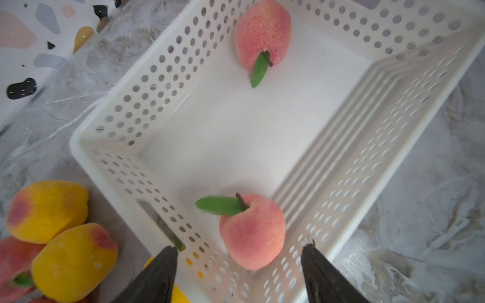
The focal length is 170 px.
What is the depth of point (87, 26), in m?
0.330
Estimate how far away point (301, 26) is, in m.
0.251
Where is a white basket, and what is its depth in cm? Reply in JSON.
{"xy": [292, 140], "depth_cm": 22.3}
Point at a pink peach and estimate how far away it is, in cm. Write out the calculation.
Location: (253, 231)
Edge pixels: (230, 254), (279, 207)
Size in pixels = sqrt((279 - 230)^2 + (254 - 207)^2) = 68 px
True size: about 6.0 cm
Depth = focal length * true size / size in pixels = 170 * 6.0 / 68 = 15.0 cm
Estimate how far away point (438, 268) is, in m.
0.182
